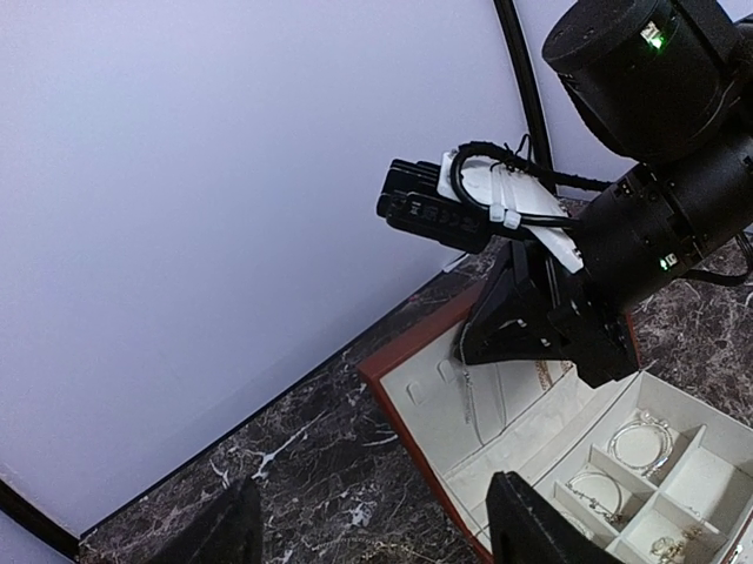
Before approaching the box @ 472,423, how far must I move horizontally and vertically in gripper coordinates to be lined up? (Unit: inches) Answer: right: 3.0 in, down: 4.8 in
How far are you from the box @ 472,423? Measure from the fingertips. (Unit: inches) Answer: about 8.3 in
